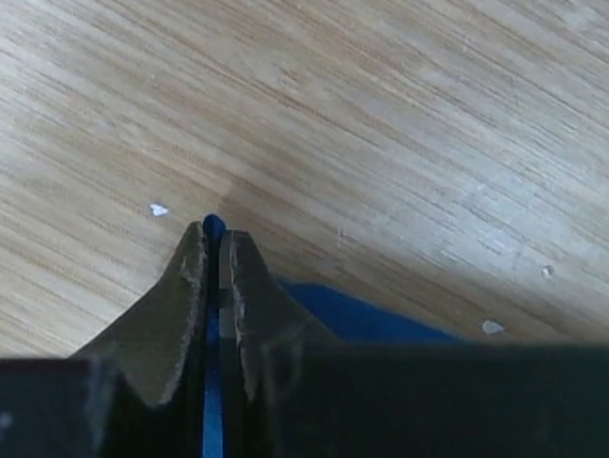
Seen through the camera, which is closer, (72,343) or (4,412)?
(4,412)

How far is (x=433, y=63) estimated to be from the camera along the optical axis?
14.5cm

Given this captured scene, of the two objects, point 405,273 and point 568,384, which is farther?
point 405,273

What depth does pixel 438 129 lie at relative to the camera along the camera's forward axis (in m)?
0.15

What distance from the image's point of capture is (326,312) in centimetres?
16.7

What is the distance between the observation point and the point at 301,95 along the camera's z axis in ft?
0.48

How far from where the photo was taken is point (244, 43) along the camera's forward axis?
143mm

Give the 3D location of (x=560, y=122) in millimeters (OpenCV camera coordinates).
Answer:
(53, -23, 150)

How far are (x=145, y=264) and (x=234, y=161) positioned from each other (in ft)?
0.11

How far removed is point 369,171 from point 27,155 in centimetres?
7.7

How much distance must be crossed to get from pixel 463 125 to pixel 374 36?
27mm

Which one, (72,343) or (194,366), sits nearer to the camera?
(194,366)

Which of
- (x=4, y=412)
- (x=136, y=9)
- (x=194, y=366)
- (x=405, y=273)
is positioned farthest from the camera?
(x=405, y=273)

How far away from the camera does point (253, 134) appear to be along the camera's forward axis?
151 mm

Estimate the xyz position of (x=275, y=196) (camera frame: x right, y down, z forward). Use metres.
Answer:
(-0.007, -0.007, 0.157)

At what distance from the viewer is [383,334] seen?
16.9 cm

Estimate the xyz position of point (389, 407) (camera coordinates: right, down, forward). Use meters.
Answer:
(0.004, 0.008, 0.035)

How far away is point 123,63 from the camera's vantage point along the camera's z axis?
144 mm

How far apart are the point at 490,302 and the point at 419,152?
0.132 ft

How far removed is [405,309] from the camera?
0.17 metres

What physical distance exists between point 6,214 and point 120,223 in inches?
1.08

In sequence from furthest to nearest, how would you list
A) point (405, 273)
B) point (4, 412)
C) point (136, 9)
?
1. point (405, 273)
2. point (136, 9)
3. point (4, 412)
